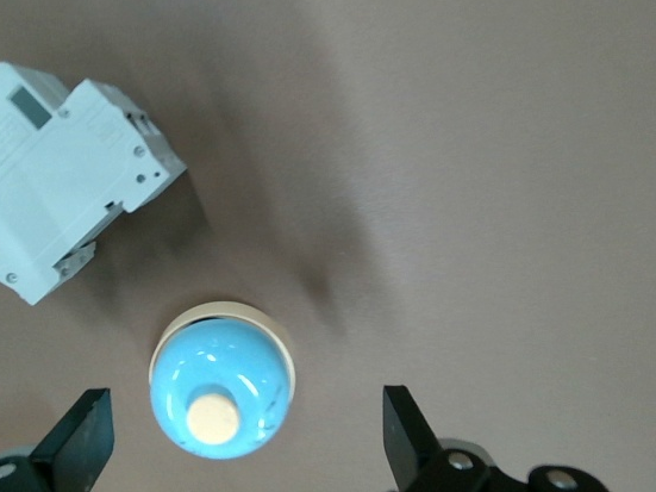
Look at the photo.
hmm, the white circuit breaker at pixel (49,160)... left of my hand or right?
left
